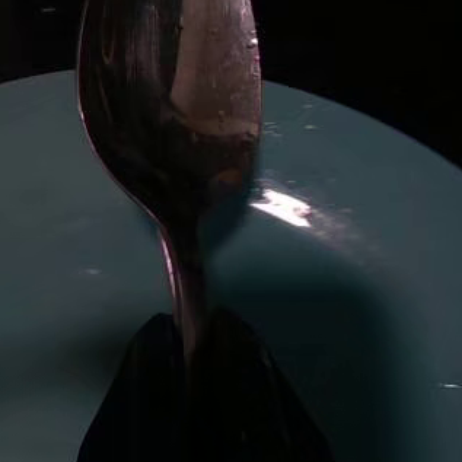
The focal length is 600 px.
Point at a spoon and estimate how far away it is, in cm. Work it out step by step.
Pixel: (169, 76)
Edge pixels: (88, 131), (258, 131)
Size in the image = 258 − 88 = 170 px
Real size ≈ 3.3 cm
Distance from the camera = focal length × real size ÷ size in the image = 600 × 3.3 ÷ 170 = 11.6 cm
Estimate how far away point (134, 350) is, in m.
0.09
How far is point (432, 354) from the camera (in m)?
0.12
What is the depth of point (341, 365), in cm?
12.9
